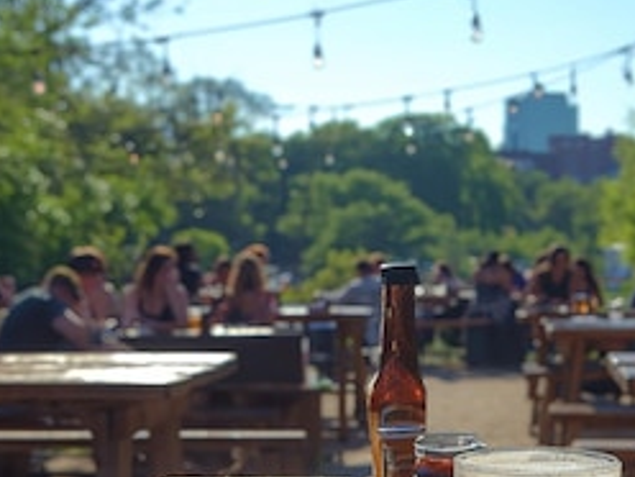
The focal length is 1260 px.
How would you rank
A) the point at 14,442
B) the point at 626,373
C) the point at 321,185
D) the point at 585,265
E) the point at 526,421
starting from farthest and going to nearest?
the point at 321,185, the point at 585,265, the point at 526,421, the point at 14,442, the point at 626,373

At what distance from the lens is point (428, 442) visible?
1.29 metres

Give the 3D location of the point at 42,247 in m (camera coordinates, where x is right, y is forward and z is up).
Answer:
(-3.69, 17.57, -0.14)

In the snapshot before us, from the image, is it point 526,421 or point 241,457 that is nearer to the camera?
point 241,457

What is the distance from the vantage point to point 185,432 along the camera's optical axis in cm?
583

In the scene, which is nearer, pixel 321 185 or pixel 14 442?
pixel 14 442

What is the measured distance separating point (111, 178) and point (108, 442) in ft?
54.7

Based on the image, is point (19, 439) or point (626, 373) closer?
point (626, 373)

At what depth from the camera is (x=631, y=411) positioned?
5.66 m

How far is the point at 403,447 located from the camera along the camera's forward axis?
55.3 inches

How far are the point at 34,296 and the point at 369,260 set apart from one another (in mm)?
8561

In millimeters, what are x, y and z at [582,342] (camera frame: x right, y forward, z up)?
(1450, 6770, -566)

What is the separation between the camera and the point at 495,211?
164 ft

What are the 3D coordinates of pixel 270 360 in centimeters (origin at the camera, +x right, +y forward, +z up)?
(-24, 641, -62)

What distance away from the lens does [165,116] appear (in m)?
22.8

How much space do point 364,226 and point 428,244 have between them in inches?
87.0

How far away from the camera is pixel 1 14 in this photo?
43.6ft

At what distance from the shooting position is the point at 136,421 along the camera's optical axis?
4090 mm

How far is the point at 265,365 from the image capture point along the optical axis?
6414mm

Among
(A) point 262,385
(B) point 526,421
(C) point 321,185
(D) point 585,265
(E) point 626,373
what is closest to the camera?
(E) point 626,373

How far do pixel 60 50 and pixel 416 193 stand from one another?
1382 inches

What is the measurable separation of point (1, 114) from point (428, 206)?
117ft

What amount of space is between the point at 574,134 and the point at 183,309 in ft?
213
